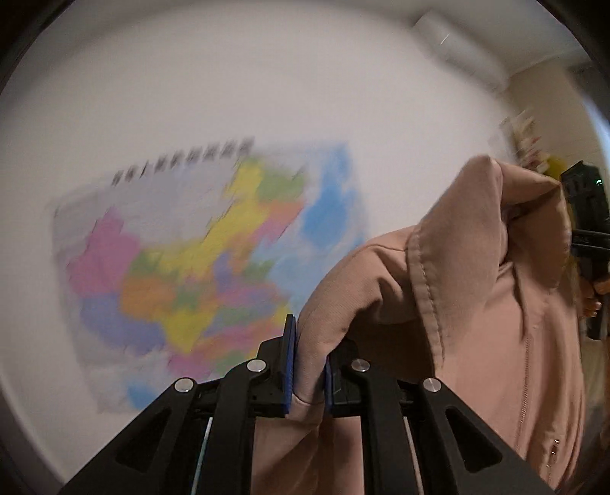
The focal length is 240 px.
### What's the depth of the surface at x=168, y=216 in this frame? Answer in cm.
45.6

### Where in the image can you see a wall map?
x=198, y=259

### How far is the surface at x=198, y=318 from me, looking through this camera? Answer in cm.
47.3

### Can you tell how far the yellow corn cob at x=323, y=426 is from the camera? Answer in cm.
not in view

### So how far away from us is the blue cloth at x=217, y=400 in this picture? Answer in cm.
no blue cloth in this image

